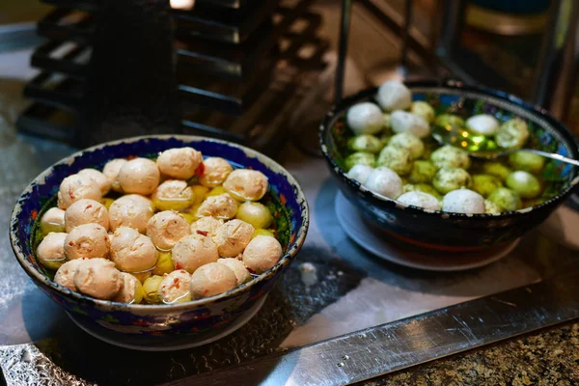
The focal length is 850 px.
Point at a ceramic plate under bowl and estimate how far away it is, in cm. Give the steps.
Location: (406, 254)
Endpoints: (341, 225), (501, 258)
Apparent span = √((501 - 341)² + (258 - 225)²) = 163 px
Real span ≈ 16.5 cm
Distance = focal length · real span / apparent span = 850 · 16.5 / 163 = 86.0 cm
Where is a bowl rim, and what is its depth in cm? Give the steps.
Location: (177, 305)
Endpoints: (12, 241), (307, 218)
Apparent span = √((307 - 12)² + (241 - 218)²) = 296 px
Real span ≈ 24.8 cm
Distance = focal length · real span / apparent span = 850 · 24.8 / 296 = 71.2 cm
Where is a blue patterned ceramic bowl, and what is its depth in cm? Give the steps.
Location: (160, 315)
Endpoints: (15, 251), (305, 236)
Apparent span = √((305 - 15)² + (251 - 236)²) = 290 px
Real span ≈ 24.7 cm
Distance = focal length · real span / apparent span = 850 · 24.7 / 290 = 72.4 cm
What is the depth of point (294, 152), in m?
1.028
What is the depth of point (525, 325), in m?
0.785
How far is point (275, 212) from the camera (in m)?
0.812
